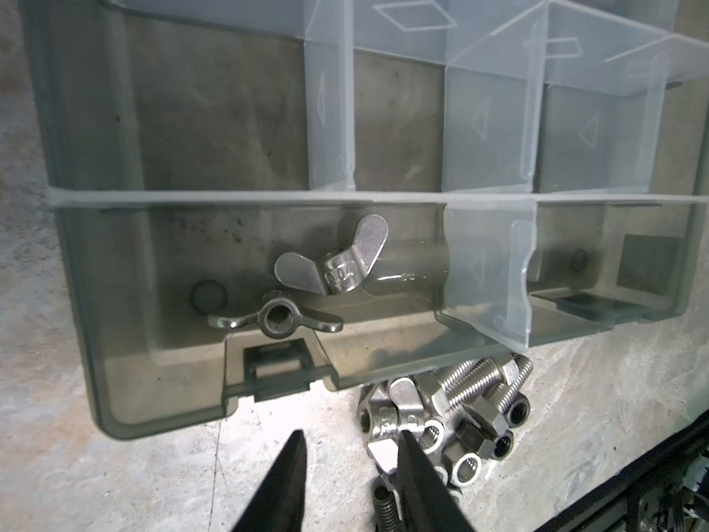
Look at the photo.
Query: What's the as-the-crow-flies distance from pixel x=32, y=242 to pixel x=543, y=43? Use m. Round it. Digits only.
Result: 0.20
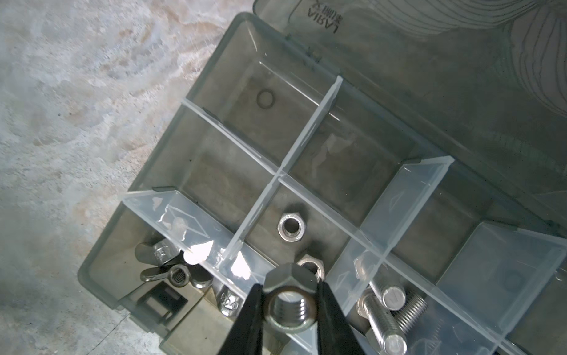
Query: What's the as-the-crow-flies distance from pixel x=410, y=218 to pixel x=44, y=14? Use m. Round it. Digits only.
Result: 0.34
